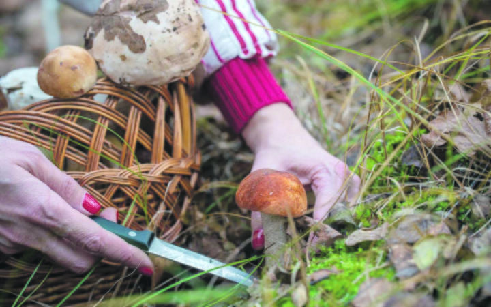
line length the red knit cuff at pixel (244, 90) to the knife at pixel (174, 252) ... 196 millimeters
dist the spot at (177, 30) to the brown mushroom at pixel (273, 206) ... 175 millimeters
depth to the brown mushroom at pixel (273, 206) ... 369 millimeters
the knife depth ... 419 millimeters
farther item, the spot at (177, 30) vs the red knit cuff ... the red knit cuff
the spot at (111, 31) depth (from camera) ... 430 millimeters
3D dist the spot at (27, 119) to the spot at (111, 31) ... 102 millimeters
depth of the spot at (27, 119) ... 424 millimeters
